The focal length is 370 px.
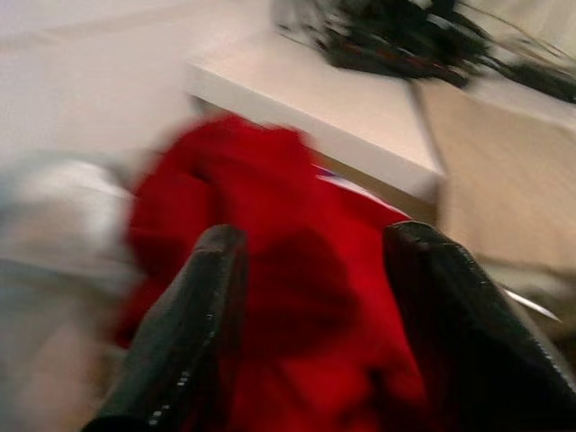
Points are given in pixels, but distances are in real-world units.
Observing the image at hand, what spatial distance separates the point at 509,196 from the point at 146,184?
13.91 inches

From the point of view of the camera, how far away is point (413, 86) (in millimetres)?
505

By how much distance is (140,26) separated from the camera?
0.279 m

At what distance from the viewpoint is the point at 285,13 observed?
1.588 feet

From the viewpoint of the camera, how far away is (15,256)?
16.4 cm

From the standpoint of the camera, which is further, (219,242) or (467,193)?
(467,193)

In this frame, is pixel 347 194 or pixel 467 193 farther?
pixel 467 193

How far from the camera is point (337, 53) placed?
18.83 inches

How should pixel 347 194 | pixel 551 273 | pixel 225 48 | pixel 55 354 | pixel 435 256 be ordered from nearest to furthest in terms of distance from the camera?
pixel 435 256, pixel 55 354, pixel 347 194, pixel 551 273, pixel 225 48

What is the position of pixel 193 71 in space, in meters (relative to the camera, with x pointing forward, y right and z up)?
(0.371, -0.093, 0.145)

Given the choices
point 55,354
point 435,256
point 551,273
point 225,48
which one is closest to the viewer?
point 435,256

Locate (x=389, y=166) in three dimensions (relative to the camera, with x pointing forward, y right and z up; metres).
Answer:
(0.358, 0.103, 0.046)

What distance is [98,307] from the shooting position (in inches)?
6.25

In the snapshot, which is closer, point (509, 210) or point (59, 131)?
point (59, 131)

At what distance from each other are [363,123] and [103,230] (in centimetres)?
28.5

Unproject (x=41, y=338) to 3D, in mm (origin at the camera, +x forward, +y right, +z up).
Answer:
(144, -97, -50)

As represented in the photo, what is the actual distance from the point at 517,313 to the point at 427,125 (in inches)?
15.72

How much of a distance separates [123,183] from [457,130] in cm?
38.7

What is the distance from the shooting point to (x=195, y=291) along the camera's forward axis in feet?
0.211

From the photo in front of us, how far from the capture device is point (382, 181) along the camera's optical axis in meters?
0.364

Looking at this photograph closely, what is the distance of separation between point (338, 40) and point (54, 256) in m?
0.461

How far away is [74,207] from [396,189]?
282mm

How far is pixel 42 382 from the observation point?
5.32 inches
